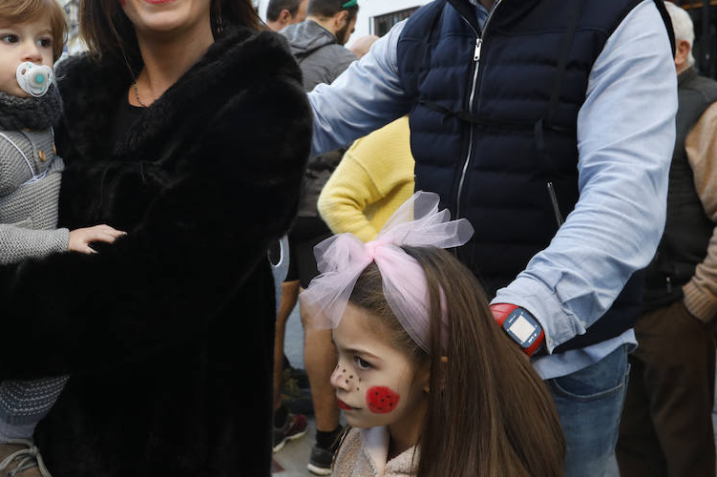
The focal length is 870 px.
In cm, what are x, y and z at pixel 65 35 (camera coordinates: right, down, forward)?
(-63, -44, 180)

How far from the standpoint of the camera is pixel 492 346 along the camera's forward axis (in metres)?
1.50

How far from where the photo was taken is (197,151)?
1.36 metres

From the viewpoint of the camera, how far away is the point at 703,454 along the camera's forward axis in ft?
9.70

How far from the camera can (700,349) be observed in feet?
9.76

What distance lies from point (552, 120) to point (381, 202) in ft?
5.27

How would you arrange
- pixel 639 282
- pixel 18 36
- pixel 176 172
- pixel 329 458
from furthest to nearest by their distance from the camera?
pixel 329 458 > pixel 639 282 > pixel 18 36 > pixel 176 172

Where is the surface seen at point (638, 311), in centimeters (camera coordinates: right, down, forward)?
(59, 15, 193)

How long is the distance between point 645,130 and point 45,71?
3.63ft

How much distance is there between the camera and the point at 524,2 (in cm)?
180

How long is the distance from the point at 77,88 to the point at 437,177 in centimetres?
78

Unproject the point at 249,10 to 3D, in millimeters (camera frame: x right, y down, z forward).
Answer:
(-214, -450, 1668)

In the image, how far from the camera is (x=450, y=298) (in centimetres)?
148

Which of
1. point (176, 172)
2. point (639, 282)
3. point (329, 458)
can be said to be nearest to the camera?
point (176, 172)

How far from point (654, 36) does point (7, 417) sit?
1.39m

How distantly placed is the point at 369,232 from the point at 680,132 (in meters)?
1.08

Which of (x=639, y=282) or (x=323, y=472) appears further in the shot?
(x=323, y=472)

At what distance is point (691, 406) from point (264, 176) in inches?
82.8

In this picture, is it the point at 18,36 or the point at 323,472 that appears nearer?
the point at 18,36

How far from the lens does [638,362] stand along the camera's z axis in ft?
10.3

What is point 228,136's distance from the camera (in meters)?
1.37

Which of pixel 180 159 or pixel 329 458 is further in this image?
pixel 329 458

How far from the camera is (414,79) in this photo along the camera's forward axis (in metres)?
2.06
